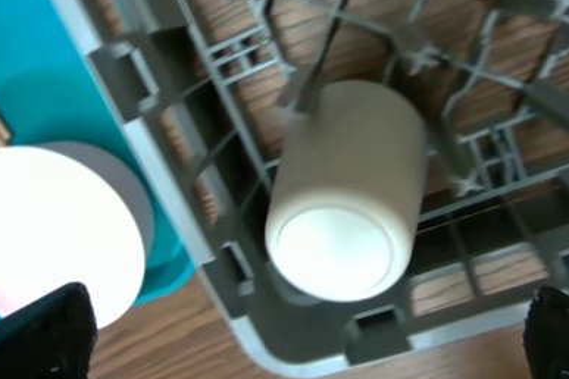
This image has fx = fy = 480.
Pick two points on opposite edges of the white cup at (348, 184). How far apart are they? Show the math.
Physical size ≈ 10.2 cm
Edges: (325, 300), (370, 83)
Size in pixels = sqrt((370 - 325)^2 + (300 - 83)^2) = 222 px
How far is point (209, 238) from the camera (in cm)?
19.8
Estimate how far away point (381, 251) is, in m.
0.176
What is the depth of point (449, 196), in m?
0.275
